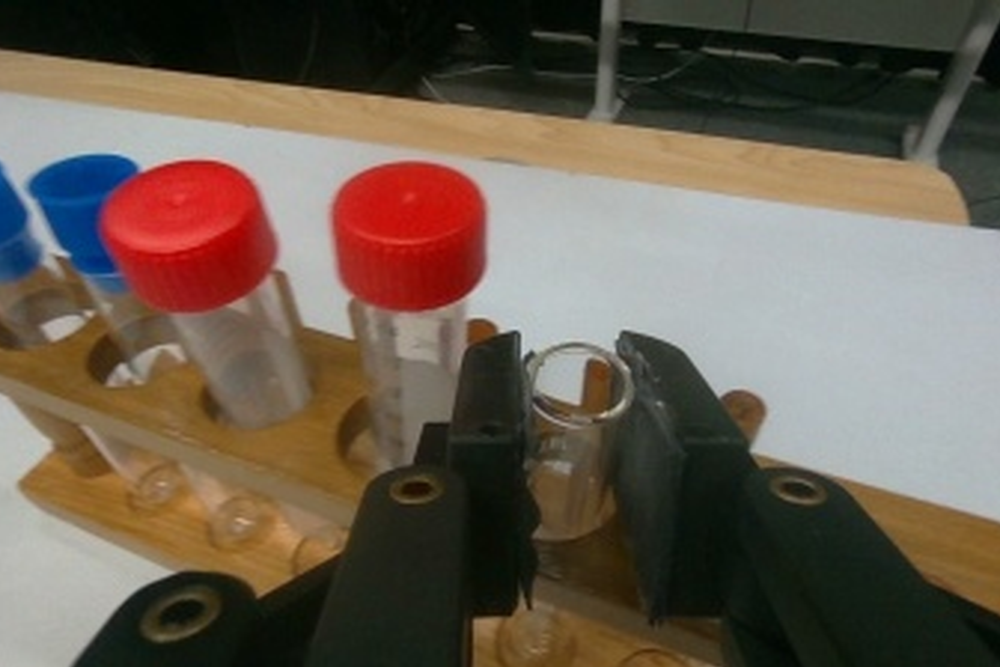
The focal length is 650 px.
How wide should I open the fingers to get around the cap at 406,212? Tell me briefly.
roughly 1.9 cm
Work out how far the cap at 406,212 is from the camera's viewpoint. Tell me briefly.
Somewhere near 8.3 cm.
